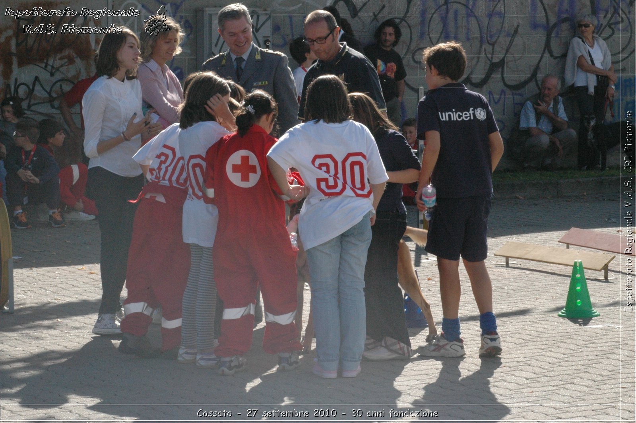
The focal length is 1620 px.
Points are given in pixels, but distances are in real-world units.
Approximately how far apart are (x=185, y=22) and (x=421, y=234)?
13.3 metres

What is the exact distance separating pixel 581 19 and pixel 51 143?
10831 mm

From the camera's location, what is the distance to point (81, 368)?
10125mm

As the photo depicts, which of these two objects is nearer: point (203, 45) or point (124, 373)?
point (124, 373)

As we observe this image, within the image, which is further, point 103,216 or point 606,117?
point 606,117

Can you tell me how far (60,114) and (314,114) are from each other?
1361cm

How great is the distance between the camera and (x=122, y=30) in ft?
37.5

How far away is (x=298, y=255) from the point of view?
34.9ft

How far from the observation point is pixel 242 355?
1026cm

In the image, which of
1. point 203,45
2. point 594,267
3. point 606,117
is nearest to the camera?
point 594,267

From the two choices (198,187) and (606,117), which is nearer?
(198,187)

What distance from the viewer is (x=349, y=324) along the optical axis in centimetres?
965

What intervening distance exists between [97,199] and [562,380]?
12.6ft

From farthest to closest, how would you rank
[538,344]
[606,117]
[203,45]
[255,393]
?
[606,117] → [203,45] → [538,344] → [255,393]

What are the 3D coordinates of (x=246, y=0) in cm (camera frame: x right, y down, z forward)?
(-106, -313, 2419)

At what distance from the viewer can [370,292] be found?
10484mm

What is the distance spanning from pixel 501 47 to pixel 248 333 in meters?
18.0

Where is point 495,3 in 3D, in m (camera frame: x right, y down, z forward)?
(2.95, -3.45, 26.97)

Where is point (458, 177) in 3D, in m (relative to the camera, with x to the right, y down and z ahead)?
(0.89, -0.22, 10.27)

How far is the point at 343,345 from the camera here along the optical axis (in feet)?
32.0

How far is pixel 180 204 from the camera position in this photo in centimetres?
1071

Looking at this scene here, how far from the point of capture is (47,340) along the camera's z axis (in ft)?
37.4

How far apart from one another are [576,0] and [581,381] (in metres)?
19.2
